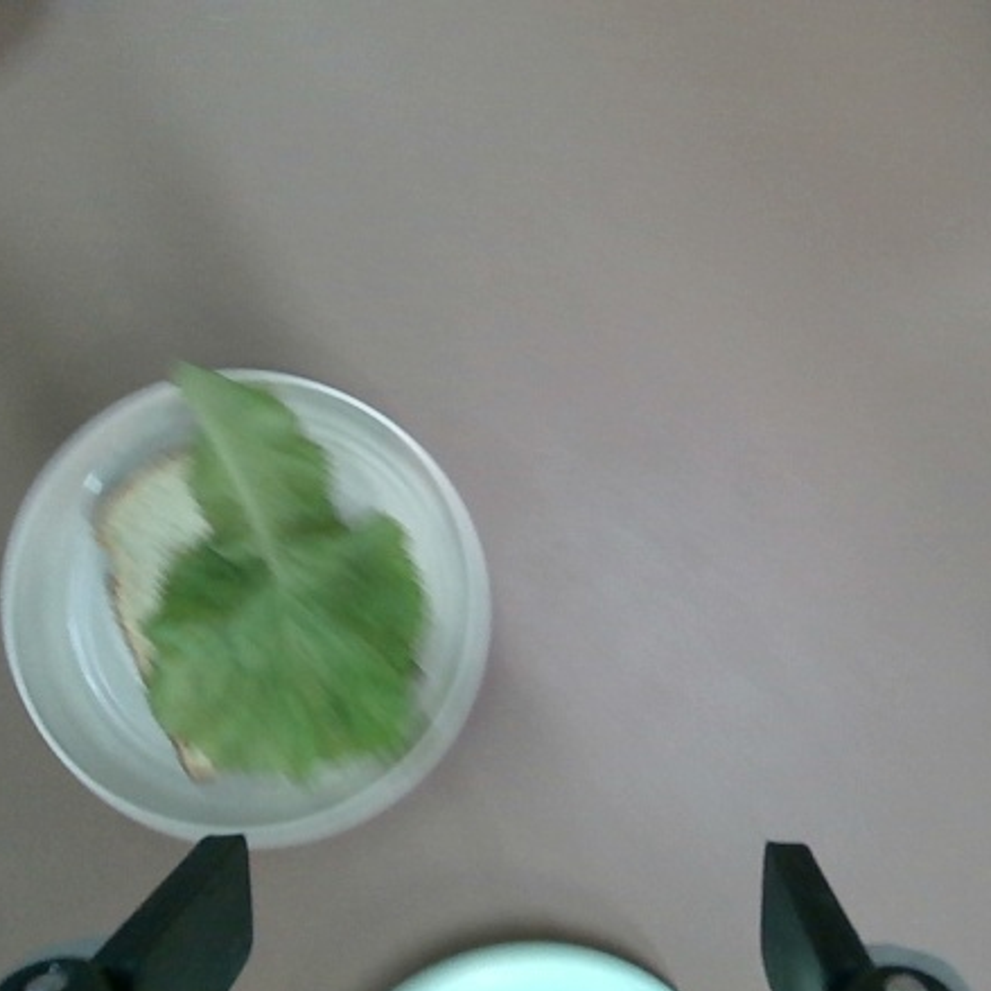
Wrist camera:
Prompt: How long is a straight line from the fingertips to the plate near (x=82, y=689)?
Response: The gap is 11.5 inches.

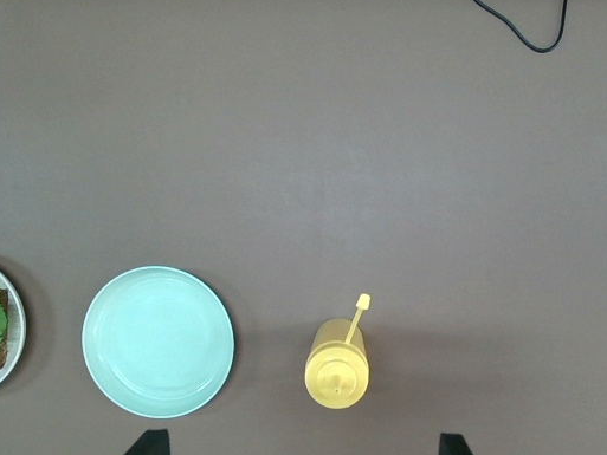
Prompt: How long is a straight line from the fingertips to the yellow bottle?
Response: The gap is 10.6 inches.

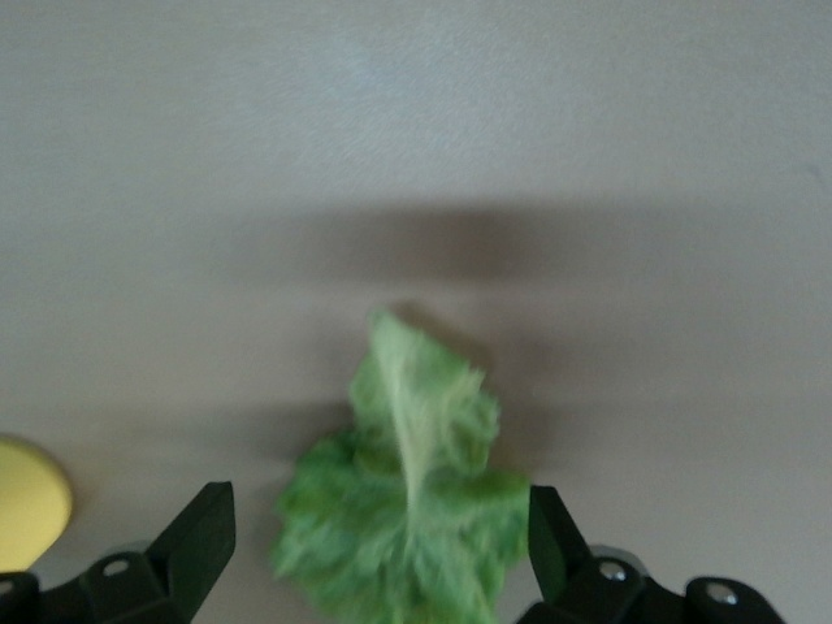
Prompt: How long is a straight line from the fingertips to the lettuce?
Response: The gap is 2.4 inches.

